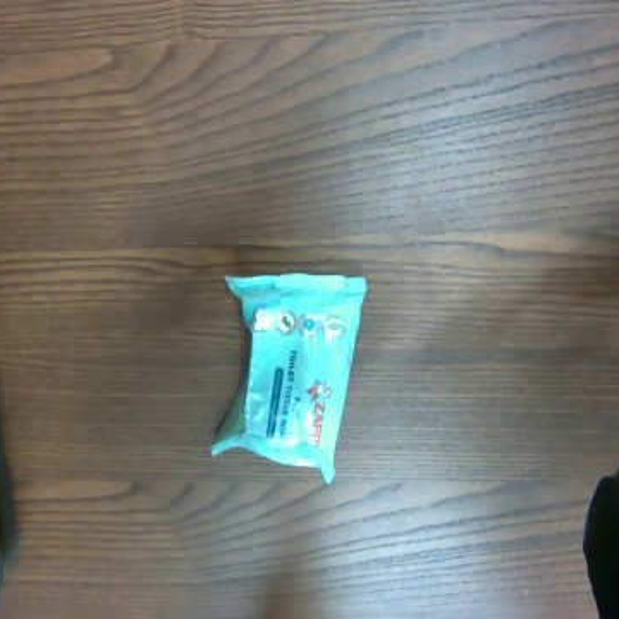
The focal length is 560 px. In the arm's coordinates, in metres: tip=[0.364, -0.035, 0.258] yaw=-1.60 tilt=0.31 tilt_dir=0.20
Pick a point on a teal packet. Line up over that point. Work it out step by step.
Teal packet: pixel (301, 308)
Spot straight below the gripper: (312, 302)
Offset right in the image ≈ -0.006 m
Offset up in the image ≈ -0.004 m
Image right, in the arm's axes = (cos(yaw), sin(yaw)) = (cos(-1.60), sin(-1.60)) = (-0.029, -1.000)
Image up, in the arm's axes = (-sin(yaw), cos(yaw)) = (1.000, -0.029)
Move = offset right · image right + offset up · image up = -0.006 · (-0.029, -1.000) + (-0.004) · (1.000, -0.029) = (-0.004, 0.006) m
New position = tip + move = (0.364, -0.035) + (-0.004, 0.006) = (0.360, -0.029) m
Length of the move = √((-0.004)² + 0.006²) = 0.007 m
Lined up before the move (within 0.02 m)? 0.007 < 0.02, so yes
